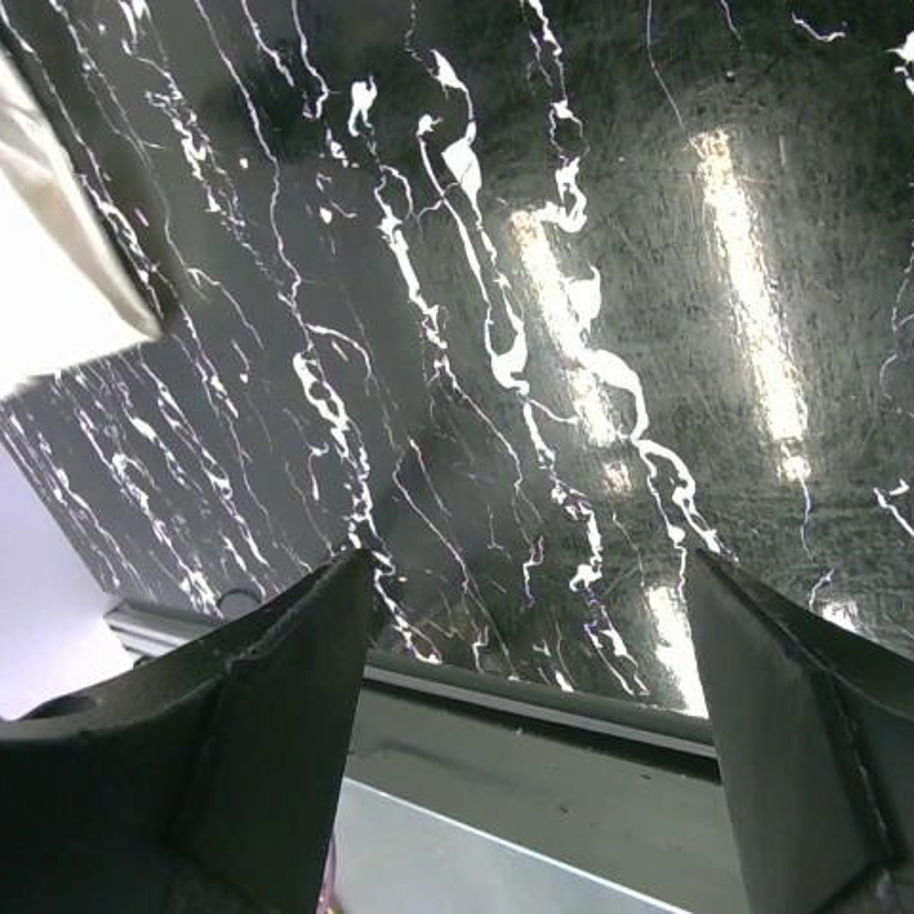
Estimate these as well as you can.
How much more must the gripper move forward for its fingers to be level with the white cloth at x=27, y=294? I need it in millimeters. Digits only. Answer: 262
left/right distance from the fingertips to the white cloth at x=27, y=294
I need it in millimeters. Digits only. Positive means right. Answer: -284
